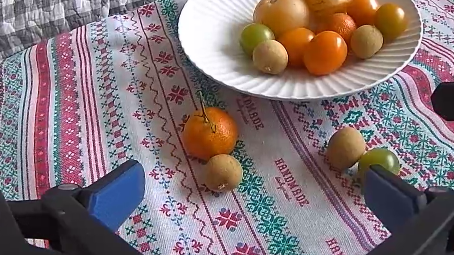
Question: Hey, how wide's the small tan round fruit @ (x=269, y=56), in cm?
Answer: 2.7

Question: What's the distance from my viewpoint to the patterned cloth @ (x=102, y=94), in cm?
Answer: 31.0

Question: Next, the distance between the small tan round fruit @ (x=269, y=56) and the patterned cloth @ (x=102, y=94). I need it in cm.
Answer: 15.0

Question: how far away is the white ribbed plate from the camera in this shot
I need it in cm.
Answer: 34.5

